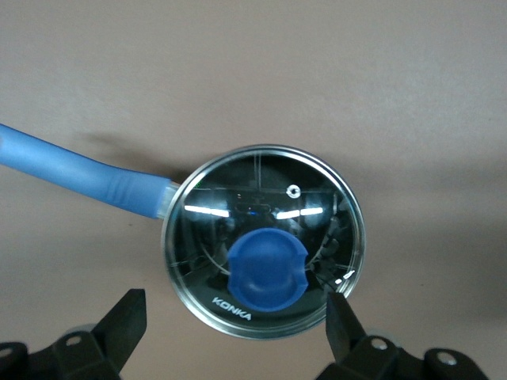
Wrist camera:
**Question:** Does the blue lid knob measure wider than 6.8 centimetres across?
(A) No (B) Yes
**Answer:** A

